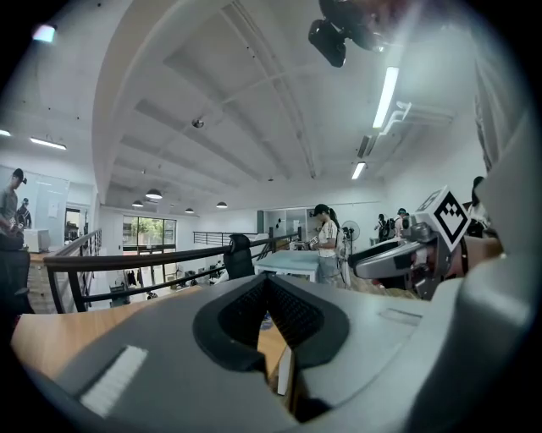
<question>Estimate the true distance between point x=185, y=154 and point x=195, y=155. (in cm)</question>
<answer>36.4cm.</answer>
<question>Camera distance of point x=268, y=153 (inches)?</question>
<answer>156.2in.</answer>
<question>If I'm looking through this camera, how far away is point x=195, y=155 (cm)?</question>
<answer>390.1cm.</answer>
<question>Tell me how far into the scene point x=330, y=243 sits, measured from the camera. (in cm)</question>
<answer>149.7cm.</answer>
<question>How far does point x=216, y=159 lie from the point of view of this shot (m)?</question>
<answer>4.325m.</answer>
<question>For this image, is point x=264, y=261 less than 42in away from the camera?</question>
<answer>Nope.</answer>
